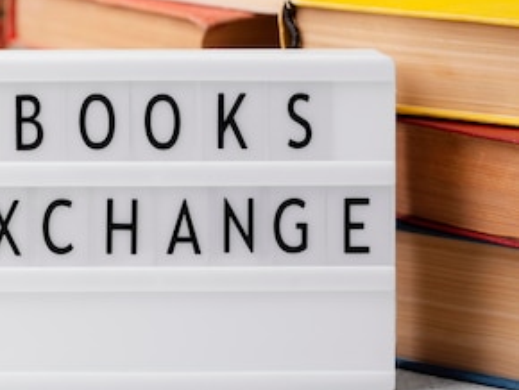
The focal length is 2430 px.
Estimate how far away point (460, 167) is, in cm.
77.2
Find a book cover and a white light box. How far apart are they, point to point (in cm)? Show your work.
Book cover: at (124, 22), depth ≈ 88.7 cm
White light box: at (156, 222), depth ≈ 76.4 cm
Difference across the image ≈ 6.0 cm
Depth difference = 88.7 - 76.4 = 12.3 cm
Total distance = √(difference across the image² + depth difference²) = √(6.0² + 12.3²) = 13.7 cm
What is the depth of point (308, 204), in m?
0.764
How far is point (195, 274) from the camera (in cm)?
76.3
